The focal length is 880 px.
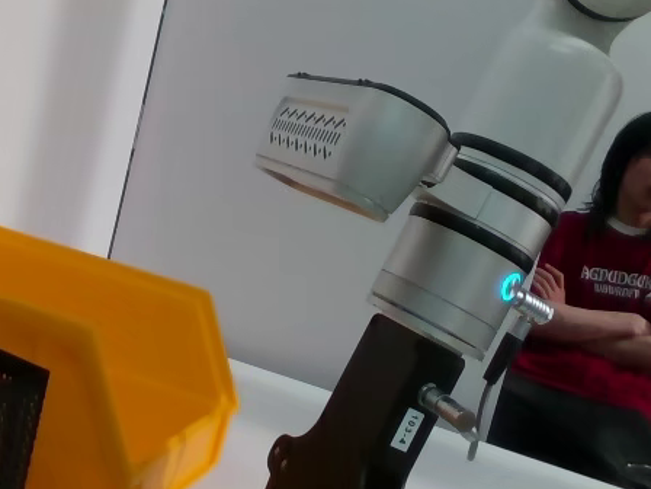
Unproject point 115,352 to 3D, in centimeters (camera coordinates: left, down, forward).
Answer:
(12.3, 6.4, 51.7)

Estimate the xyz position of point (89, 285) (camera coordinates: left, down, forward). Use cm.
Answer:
(13.9, 2.4, 52.1)

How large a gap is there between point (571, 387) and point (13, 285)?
1650mm

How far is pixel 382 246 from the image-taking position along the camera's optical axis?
82.2cm

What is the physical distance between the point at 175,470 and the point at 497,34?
1.665 feet

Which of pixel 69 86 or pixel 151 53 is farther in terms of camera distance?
pixel 151 53

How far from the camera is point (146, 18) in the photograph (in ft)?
2.634

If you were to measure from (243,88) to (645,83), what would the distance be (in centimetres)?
181.1

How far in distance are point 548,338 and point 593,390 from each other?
0.492 ft

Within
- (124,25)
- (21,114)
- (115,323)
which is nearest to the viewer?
(115,323)

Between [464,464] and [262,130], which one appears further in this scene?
[262,130]

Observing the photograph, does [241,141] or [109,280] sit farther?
[241,141]

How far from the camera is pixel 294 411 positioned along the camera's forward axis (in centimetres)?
72.2

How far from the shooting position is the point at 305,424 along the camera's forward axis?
697mm

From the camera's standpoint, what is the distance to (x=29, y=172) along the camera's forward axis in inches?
27.33

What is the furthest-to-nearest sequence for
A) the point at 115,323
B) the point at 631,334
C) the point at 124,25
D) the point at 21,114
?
the point at 631,334 → the point at 124,25 → the point at 21,114 → the point at 115,323

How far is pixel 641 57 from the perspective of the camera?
7.736 ft

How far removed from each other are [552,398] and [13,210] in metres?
1.490

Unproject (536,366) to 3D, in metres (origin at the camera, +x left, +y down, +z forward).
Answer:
(-0.474, 0.273, 1.996)

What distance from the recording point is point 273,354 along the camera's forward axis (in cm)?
85.0

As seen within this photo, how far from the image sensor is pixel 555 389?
1.971m

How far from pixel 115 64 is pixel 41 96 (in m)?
0.110

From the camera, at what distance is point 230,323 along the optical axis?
2.803ft
